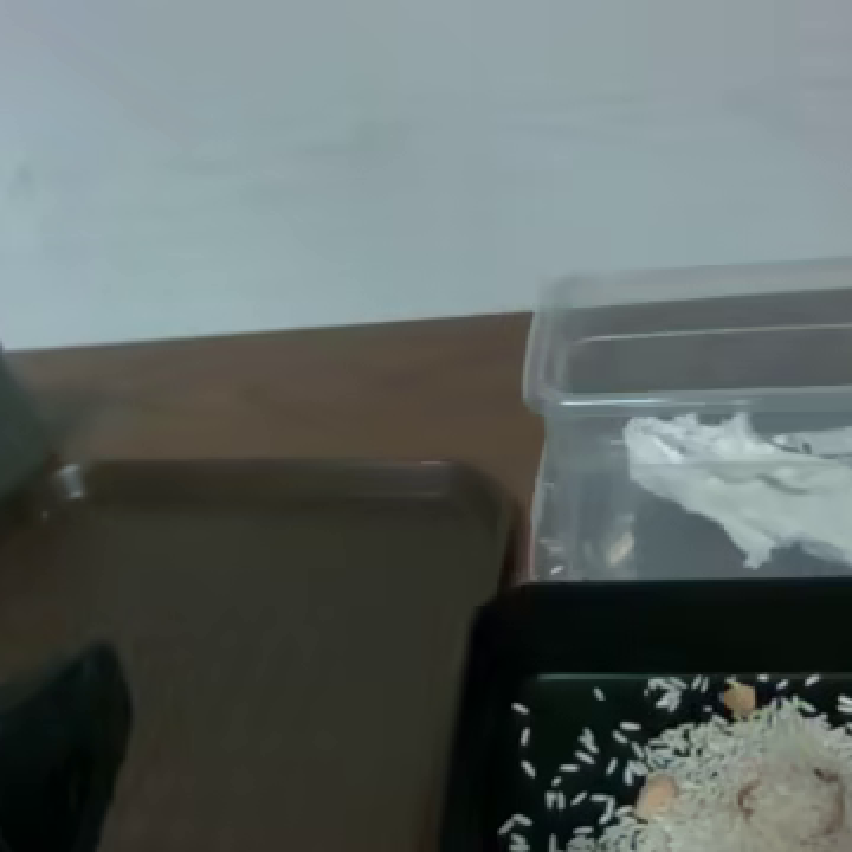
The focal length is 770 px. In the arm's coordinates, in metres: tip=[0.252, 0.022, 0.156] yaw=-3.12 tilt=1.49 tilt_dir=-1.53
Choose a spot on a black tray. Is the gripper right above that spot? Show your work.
Black tray: at (689, 628)
Spot straight below the gripper: below the image
Gap right in the image ≈ 0.055 m
Gap up in the image ≈ 0.149 m
Image right, in the arm's axes = (cos(yaw), sin(yaw)) = (cos(-3.12), sin(-3.12)) = (-1.000, -0.022)
Image up, in the arm's axes = (-sin(yaw), cos(yaw)) = (0.022, -1.000)
Move = gap right * image right + gap up * image up = 0.055 * (-1.000, -0.022) + 0.149 * (0.022, -1.000) = (-0.052, -0.150) m
New position = tip + move = (0.252, 0.022) + (-0.052, -0.150) = (0.200, -0.128) m
Distance to move = sqrt((-0.052)^2 + (-0.150)^2) = 0.159 m
Lined up (within 0.02 m)? 0.159 >= 0.02, so no
